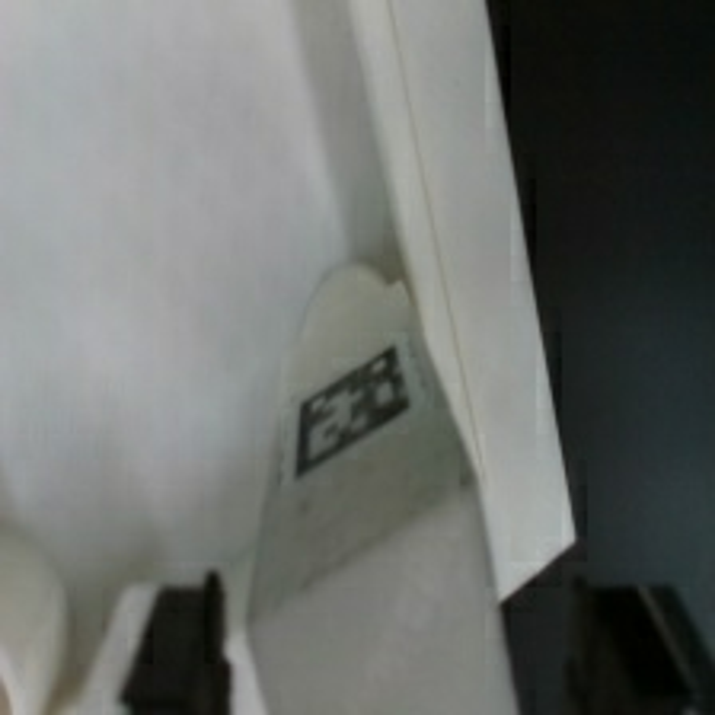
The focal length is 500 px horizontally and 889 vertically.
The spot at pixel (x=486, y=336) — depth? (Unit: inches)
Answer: 4.9 inches
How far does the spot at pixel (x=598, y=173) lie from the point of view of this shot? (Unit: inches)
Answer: 5.9 inches
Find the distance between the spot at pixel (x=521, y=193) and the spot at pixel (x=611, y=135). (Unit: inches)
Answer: 1.1 inches
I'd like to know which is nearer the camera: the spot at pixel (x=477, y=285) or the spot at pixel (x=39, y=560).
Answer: The spot at pixel (x=477, y=285)
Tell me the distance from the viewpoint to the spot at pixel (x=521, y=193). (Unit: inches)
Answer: 5.9 inches
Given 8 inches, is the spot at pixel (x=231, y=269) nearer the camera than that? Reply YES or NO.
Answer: YES
